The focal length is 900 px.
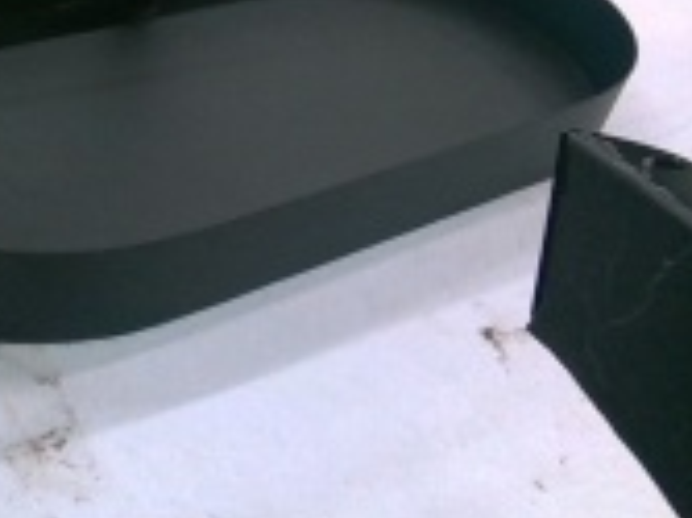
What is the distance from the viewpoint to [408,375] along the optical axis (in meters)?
0.23

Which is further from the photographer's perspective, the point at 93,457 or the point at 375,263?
the point at 375,263

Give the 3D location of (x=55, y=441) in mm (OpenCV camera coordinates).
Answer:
(-63, 40, 192)

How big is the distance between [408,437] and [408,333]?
33mm

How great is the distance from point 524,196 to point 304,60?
9.4 cm

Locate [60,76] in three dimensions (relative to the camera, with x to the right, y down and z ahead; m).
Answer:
(-0.097, -0.062, 0.291)

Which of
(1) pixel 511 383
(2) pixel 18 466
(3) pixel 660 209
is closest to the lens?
(3) pixel 660 209

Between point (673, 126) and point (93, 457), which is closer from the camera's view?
point (93, 457)

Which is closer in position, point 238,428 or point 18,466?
point 18,466

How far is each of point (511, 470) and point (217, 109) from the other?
0.483 feet

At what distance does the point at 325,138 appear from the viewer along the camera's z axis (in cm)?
30.0

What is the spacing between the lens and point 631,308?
0.321 feet

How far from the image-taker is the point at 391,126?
0.32 m

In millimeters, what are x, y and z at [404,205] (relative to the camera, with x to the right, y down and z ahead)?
(15, -15, 260)

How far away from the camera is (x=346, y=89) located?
326mm

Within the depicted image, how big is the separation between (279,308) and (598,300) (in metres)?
0.14

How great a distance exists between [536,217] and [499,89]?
0.250 ft

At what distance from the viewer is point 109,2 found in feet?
1.06

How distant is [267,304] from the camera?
0.783 feet

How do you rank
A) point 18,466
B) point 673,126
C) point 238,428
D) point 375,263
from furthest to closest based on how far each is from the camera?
point 673,126 > point 375,263 > point 238,428 > point 18,466

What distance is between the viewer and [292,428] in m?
0.21

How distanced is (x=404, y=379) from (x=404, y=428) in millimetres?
15

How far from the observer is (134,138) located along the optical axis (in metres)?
0.28
